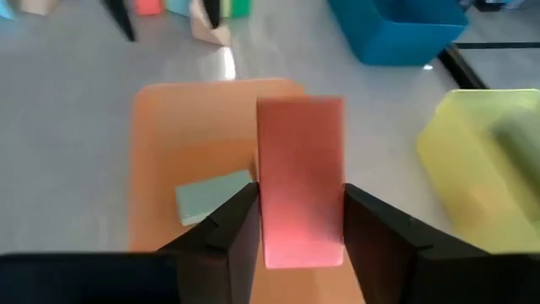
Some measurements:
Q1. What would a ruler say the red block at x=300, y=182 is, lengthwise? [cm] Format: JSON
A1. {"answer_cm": 5.9}

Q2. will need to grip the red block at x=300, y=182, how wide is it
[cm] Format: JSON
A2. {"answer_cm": 2.8}

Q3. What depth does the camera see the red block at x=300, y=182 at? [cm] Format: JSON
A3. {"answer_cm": 9.4}

